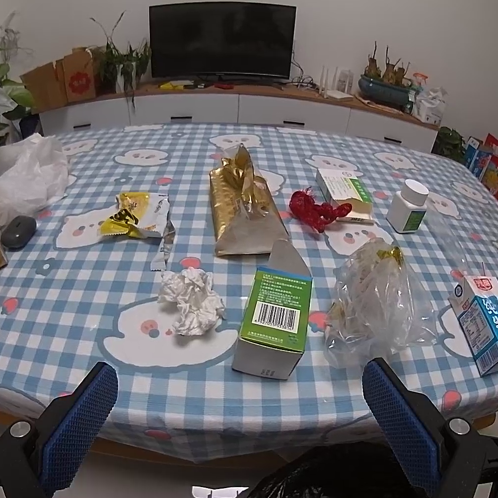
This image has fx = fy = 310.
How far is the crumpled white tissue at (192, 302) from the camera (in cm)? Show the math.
Actual size ≈ 5.7 cm
Edges: (179, 272), (205, 333)
Size in pixels = √((205 - 179)² + (333 - 272)²) = 66 px
Depth = focal length · actual size / size in pixels = 310 · 5.7 / 66 = 26.8 cm
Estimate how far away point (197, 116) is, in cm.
137.2
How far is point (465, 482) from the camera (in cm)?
4.3
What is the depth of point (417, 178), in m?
0.510
